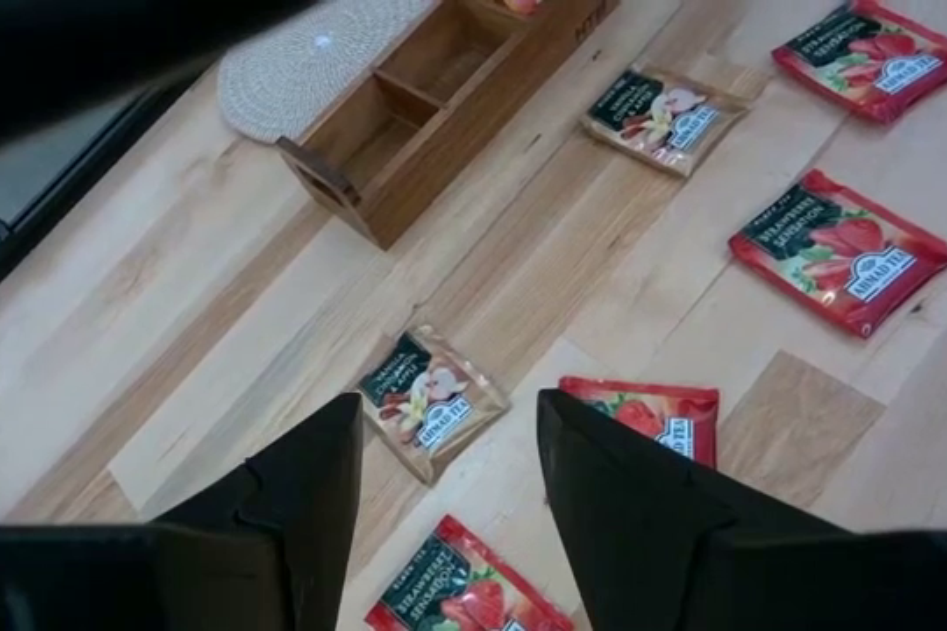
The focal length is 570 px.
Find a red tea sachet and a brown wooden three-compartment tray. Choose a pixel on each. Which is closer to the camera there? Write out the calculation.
Red tea sachet: pixel (828, 246), depth: about 28.0 cm
Brown wooden three-compartment tray: pixel (411, 149), depth: about 33.3 cm
Compare the depths: 28.0 < 33.3
Closer to the camera: red tea sachet
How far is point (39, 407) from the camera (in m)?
0.413
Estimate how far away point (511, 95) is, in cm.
36.5
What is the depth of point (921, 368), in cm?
25.2
